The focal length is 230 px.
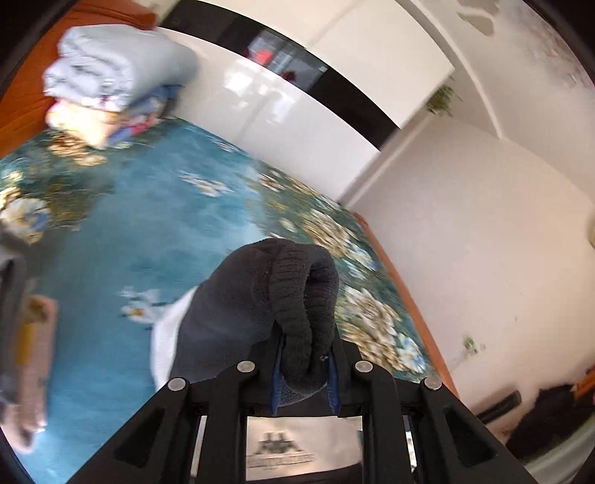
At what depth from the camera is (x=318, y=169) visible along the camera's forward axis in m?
1.701

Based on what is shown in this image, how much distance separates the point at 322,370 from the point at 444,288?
7.627ft

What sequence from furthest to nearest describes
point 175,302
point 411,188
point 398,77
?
1. point 411,188
2. point 398,77
3. point 175,302

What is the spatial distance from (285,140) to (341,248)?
906mm

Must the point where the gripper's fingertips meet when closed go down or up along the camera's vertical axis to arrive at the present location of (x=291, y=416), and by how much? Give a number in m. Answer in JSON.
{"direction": "down", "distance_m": 0.265}

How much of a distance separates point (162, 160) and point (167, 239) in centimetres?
42.8

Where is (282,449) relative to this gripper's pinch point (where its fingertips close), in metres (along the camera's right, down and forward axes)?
(-0.030, 0.300, 0.166)

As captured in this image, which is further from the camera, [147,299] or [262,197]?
[262,197]

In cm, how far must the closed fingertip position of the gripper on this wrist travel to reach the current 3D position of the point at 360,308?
74.5

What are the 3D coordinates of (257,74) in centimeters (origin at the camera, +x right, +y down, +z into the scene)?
(-26.2, -112.8, 104.6)

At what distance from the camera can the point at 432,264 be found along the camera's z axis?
2.071 meters

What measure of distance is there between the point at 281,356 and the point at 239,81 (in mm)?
1515

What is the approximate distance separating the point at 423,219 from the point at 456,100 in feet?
5.416

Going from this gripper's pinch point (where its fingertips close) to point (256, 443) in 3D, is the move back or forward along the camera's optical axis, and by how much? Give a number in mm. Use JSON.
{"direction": "forward", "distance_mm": 152}

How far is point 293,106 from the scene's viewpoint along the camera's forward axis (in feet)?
4.194

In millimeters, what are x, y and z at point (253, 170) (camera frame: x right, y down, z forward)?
(-246, -464, 1130)

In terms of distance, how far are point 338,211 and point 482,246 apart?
1.480 metres

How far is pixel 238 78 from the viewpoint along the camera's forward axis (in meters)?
1.028

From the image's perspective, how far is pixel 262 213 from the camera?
871 millimetres

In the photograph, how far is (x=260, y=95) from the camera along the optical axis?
1158 mm

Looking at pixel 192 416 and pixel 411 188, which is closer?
pixel 192 416

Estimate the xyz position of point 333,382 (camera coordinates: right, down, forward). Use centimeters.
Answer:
(1.2, 4.5, 7.3)

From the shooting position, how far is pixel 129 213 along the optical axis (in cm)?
46.4

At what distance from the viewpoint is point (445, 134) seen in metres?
2.138

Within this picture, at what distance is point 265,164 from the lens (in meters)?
1.313

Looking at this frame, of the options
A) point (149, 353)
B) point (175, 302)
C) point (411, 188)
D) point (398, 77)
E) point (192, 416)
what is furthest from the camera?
point (411, 188)

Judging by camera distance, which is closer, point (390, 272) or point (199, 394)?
point (199, 394)
